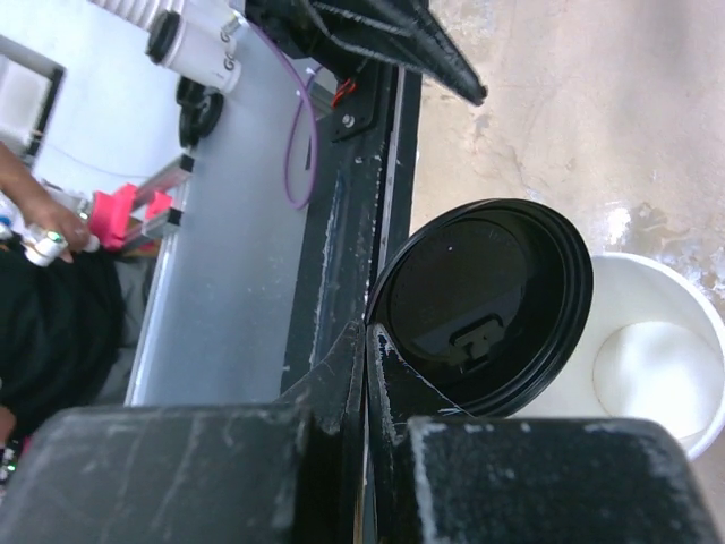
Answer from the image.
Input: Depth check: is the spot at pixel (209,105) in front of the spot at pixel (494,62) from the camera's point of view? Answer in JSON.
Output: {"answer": false}
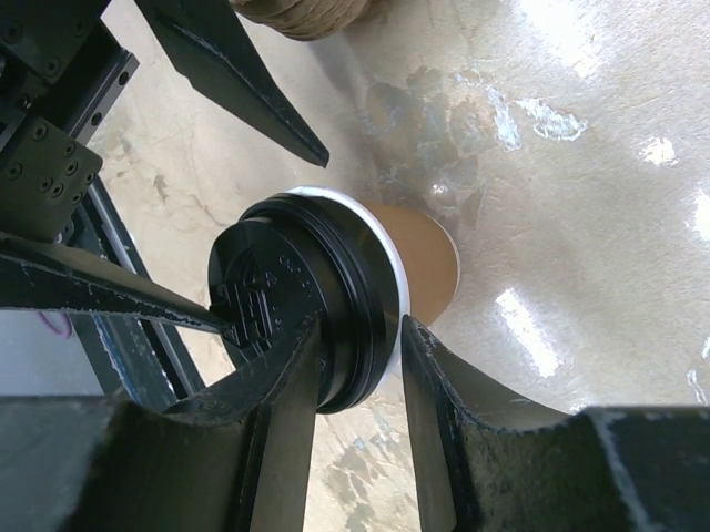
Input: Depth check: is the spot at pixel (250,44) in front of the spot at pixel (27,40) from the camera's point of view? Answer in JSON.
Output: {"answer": false}
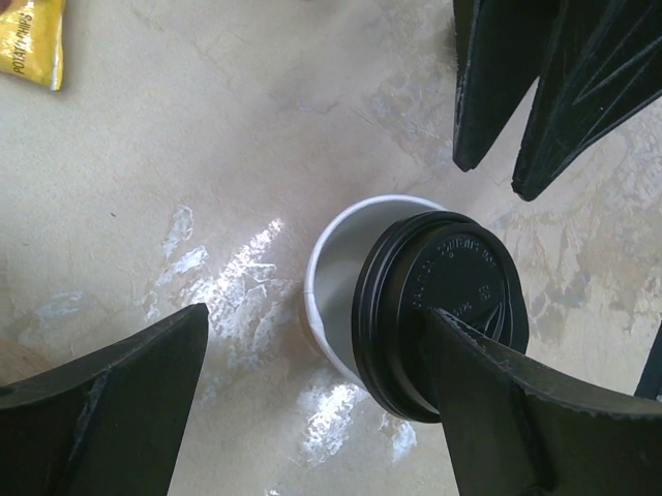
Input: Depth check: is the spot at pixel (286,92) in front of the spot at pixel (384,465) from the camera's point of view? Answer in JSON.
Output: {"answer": false}
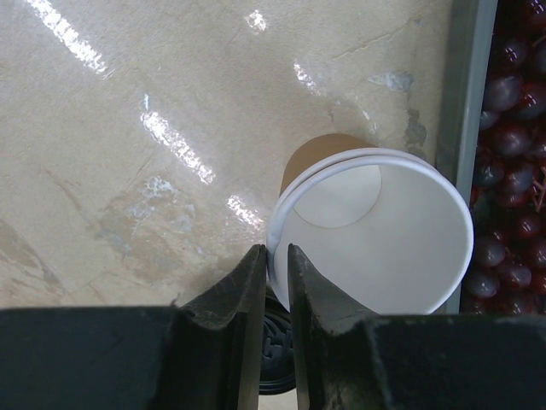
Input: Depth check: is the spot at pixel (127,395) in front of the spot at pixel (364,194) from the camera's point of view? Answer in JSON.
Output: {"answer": true}
